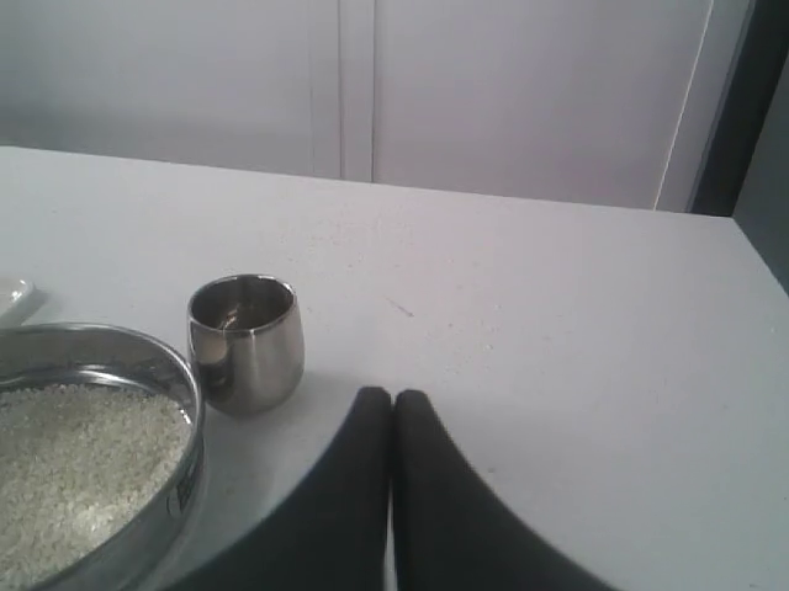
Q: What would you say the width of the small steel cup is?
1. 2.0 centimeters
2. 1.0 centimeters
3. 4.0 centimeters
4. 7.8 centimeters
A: 4. 7.8 centimeters
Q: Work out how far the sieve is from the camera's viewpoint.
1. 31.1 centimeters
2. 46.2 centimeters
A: 1. 31.1 centimeters
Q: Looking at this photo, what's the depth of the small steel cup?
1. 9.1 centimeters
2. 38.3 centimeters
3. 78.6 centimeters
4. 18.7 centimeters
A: 2. 38.3 centimeters
